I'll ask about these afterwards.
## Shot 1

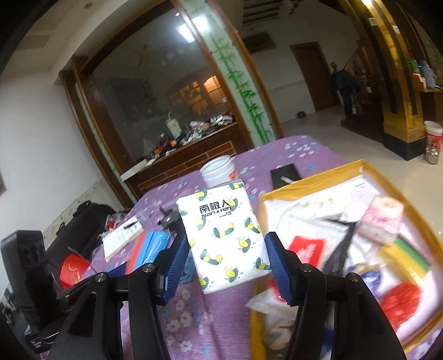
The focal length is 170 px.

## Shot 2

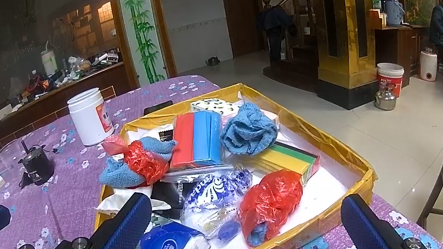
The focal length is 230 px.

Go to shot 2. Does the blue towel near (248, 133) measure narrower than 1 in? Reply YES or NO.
NO.
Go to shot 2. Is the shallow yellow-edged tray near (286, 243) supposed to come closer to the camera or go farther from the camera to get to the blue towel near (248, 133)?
Farther.
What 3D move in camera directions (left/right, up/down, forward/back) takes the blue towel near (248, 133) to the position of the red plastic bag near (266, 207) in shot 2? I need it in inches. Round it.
Right: 1 in, then down: 2 in, then back: 2 in.
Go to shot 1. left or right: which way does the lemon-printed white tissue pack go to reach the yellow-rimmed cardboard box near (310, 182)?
Right.
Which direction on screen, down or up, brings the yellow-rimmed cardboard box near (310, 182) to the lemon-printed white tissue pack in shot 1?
Down.
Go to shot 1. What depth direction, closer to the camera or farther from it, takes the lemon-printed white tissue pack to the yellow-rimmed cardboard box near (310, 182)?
Farther.
